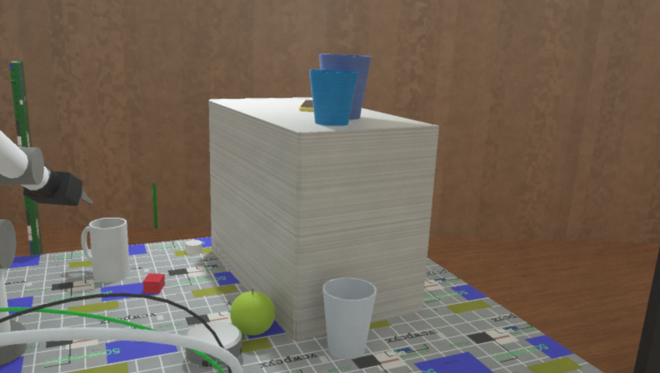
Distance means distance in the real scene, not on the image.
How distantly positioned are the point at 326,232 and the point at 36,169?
58.7 centimetres

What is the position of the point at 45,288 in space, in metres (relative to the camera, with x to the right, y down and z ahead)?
(-0.539, 0.193, 1.064)

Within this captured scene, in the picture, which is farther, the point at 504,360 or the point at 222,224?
the point at 222,224

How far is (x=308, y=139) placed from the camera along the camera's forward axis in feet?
2.740

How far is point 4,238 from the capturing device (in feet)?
2.617

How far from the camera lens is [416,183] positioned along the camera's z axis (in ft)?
3.133

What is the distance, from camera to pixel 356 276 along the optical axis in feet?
3.085

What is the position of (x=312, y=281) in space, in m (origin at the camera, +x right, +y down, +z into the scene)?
(-0.028, 0.152, 0.899)

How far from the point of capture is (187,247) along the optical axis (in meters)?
1.254

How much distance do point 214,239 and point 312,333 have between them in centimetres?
41.3

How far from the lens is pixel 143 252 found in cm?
125.7

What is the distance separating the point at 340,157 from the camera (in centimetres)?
86.9

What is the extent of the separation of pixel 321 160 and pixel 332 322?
0.247 meters

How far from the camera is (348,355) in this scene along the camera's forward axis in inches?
34.04

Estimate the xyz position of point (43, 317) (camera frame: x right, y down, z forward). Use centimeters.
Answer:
(-48.8, 22.3, 95.6)

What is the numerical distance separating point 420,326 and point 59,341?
590 millimetres

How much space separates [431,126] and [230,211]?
1.445 feet

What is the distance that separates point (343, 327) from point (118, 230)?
507mm

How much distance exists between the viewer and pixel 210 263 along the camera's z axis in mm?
1209
